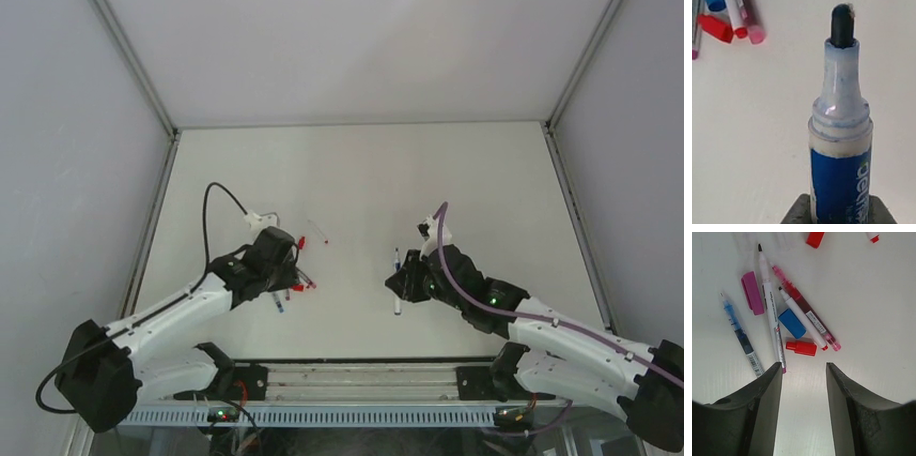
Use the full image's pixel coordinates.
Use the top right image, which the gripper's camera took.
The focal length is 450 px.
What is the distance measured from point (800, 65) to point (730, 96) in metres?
0.068

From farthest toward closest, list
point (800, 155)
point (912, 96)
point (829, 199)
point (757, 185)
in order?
1. point (757, 185)
2. point (800, 155)
3. point (912, 96)
4. point (829, 199)

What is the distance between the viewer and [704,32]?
0.374m

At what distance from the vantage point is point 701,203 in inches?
14.19

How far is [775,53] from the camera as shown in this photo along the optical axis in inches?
12.93

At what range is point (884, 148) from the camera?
270 millimetres

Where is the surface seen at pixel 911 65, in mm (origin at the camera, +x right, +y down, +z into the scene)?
(64, -28, 265)

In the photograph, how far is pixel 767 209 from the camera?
1.050ft

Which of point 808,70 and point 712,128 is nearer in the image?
point 808,70

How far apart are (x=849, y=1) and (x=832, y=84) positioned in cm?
21.1

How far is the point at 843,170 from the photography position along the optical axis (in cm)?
10.4

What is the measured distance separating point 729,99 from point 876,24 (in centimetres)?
13.1

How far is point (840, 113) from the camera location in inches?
3.85

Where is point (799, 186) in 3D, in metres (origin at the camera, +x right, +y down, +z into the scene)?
(-0.003, 0.051, 0.305)

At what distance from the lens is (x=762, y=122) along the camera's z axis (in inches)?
12.99

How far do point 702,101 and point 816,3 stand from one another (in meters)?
0.125

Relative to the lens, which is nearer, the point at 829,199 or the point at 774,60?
the point at 829,199

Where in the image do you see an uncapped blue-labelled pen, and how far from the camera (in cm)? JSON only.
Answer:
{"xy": [843, 162], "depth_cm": 10.2}
